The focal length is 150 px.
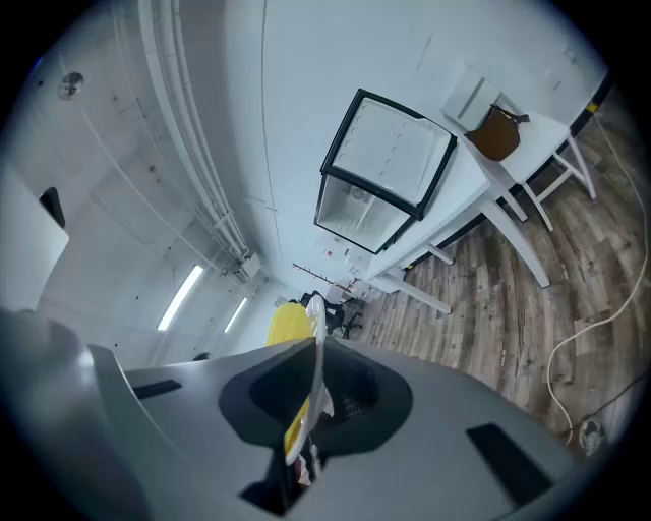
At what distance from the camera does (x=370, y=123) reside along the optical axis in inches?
18.58

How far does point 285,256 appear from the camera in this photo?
3.44 m

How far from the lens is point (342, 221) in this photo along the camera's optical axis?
0.98 metres

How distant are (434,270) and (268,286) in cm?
462.4

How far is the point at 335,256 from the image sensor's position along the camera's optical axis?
2.10m

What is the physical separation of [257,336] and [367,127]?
5.07 meters

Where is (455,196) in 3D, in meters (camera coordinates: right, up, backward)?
(0.445, 0.221, -0.393)

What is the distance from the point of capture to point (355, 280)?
2.51 m

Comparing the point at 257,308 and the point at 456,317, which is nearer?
the point at 456,317

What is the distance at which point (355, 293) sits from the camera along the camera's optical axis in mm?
2779

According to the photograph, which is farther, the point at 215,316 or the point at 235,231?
the point at 215,316

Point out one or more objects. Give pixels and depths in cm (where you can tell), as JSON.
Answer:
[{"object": "corn", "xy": [288, 327], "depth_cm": 15.5}, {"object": "glass door", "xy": [387, 163]}, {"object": "plate", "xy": [317, 324]}]

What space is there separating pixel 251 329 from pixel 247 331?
144 mm

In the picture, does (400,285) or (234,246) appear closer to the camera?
(400,285)

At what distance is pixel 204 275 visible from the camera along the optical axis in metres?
3.13

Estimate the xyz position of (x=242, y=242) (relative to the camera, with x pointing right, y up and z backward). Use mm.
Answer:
(-1565, 414, -2872)

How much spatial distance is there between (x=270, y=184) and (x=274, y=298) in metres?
3.79

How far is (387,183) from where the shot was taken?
1.787 feet
